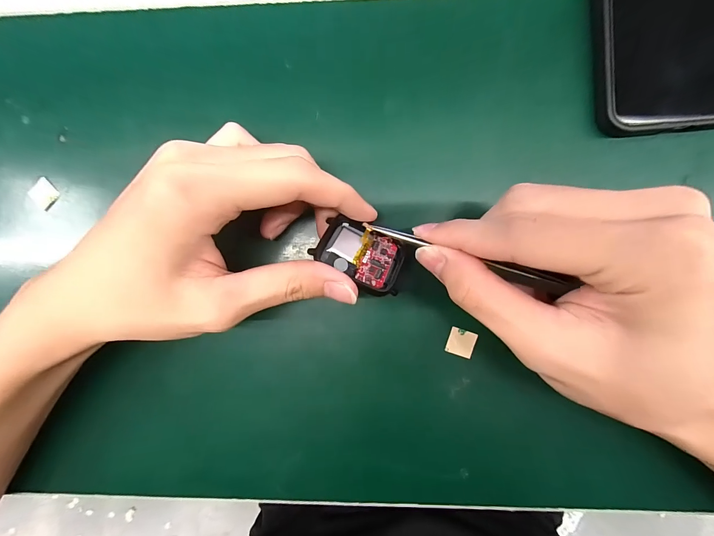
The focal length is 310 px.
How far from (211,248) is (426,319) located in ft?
0.399

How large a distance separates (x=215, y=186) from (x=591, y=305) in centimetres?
15.0

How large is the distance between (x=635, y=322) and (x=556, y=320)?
0.024m

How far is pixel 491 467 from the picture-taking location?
187 mm

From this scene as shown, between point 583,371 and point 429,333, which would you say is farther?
point 429,333

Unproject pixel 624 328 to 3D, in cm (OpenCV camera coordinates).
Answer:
(9.9, 2.2, 11.5)

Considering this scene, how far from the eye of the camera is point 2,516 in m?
1.019

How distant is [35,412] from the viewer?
0.544ft

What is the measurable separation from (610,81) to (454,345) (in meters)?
0.166

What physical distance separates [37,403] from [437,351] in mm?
216

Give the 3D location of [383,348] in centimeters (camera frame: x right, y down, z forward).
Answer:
(1.6, 4.8, 18.7)

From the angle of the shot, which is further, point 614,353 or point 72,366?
point 72,366

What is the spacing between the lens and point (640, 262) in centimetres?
10.1

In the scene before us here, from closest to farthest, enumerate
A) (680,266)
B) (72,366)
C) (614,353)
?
(680,266) < (614,353) < (72,366)

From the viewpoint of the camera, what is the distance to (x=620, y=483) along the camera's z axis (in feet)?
0.575

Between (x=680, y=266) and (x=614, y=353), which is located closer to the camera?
(x=680, y=266)

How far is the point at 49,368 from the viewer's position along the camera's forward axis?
0.474 feet

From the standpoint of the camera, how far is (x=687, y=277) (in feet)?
0.319

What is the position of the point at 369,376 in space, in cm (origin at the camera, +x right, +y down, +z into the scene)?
(0.7, 6.5, 18.7)

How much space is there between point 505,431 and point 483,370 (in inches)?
1.59

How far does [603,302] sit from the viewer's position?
116 mm

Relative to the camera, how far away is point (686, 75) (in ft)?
0.536

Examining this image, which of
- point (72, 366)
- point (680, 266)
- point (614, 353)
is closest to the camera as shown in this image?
point (680, 266)
